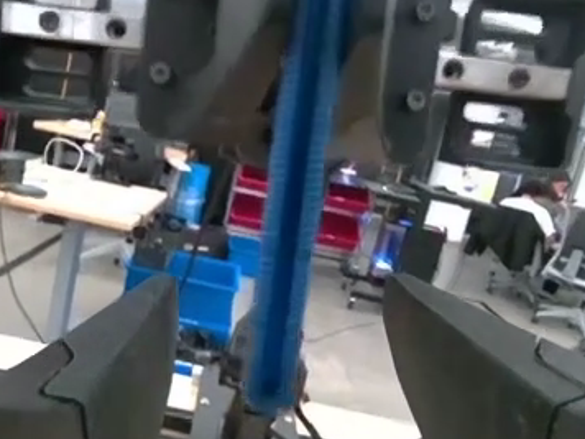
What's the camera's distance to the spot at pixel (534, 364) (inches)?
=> 2.8 inches.
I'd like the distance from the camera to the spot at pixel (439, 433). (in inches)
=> 3.4 inches.
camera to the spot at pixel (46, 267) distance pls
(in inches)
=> 124.3 inches.
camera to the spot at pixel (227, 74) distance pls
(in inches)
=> 4.1 inches.
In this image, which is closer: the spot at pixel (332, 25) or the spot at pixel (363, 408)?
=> The spot at pixel (332, 25).
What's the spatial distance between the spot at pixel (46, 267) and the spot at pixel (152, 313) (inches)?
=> 135.1 inches.
